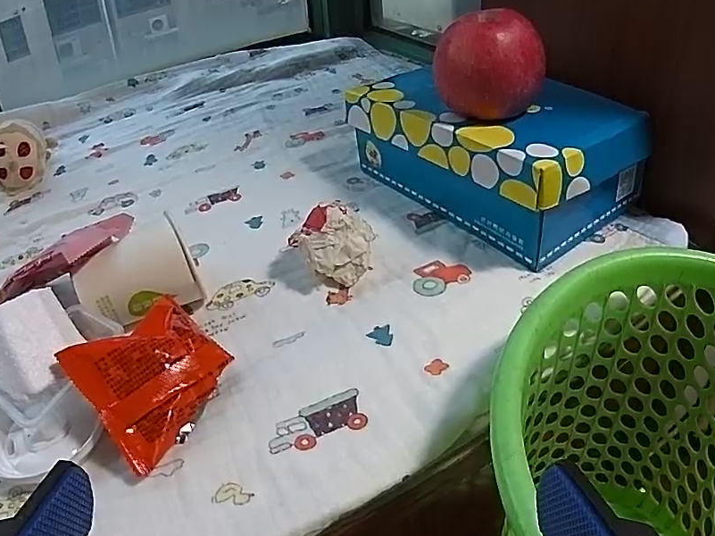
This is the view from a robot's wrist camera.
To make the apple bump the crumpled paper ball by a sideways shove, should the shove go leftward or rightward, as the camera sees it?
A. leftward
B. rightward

A

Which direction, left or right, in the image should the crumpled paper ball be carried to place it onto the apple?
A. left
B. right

B

